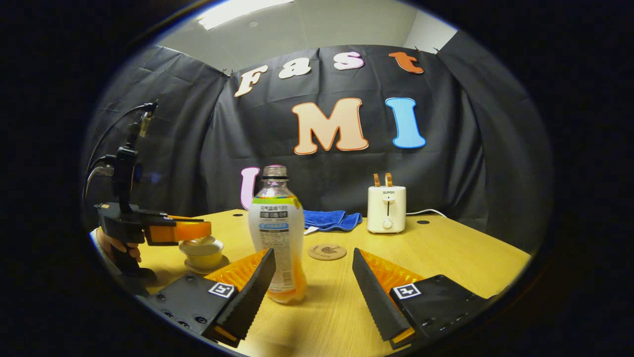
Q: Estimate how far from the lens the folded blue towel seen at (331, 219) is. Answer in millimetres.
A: 659
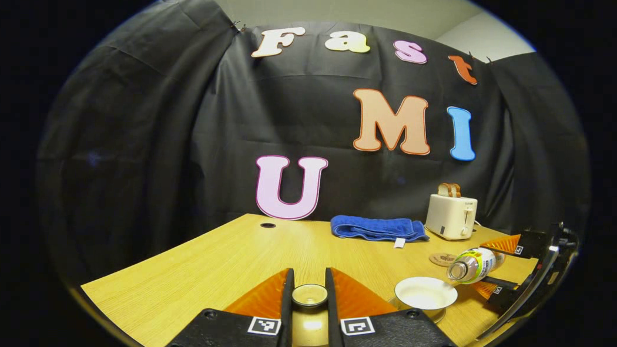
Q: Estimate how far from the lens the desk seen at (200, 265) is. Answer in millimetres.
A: 251
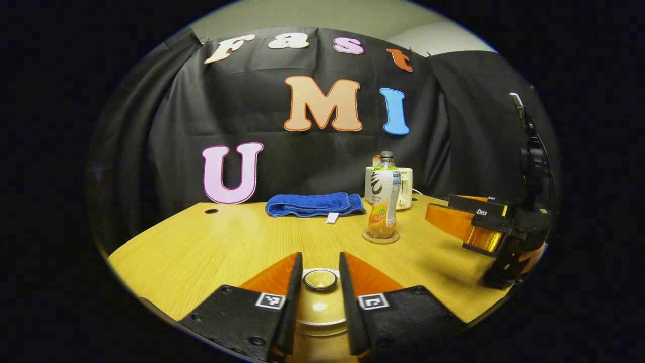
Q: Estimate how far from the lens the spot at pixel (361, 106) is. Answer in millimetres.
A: 657
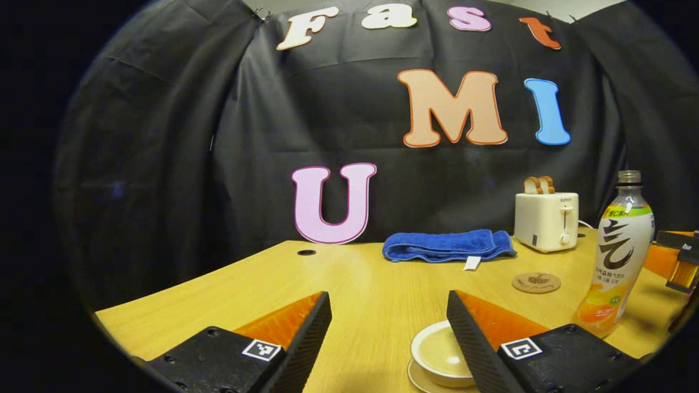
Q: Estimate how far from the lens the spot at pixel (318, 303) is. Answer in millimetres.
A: 127
